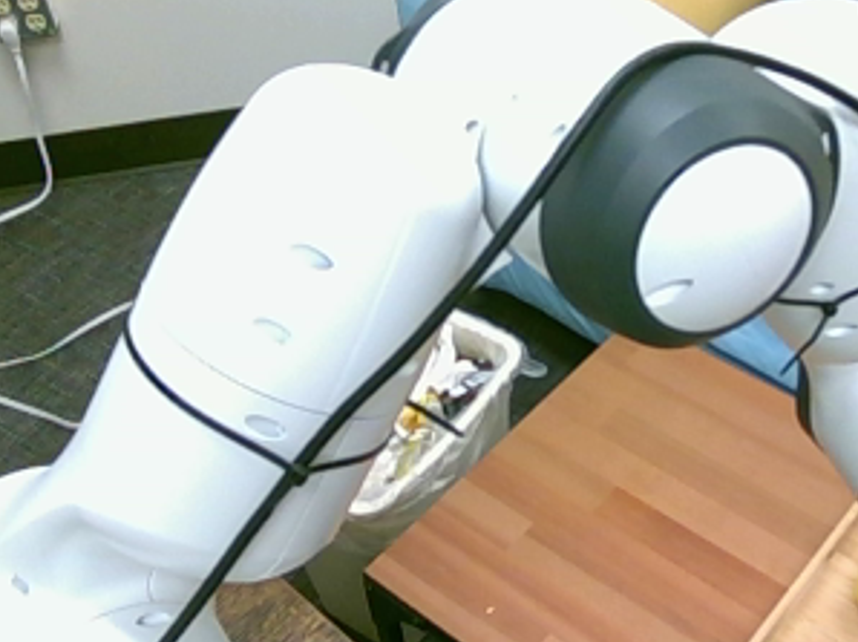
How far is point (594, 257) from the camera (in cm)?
37.3
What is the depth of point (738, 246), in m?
0.372
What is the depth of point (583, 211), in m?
0.373
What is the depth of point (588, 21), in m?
0.413
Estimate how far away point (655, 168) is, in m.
0.361
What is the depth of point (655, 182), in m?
0.361
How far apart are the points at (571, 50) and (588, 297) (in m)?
0.092
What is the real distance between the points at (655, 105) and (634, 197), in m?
0.033
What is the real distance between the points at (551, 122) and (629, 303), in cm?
7.0
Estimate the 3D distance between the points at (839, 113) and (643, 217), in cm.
13.1
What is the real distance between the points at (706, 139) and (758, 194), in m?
0.026
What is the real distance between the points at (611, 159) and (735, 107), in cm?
4.4
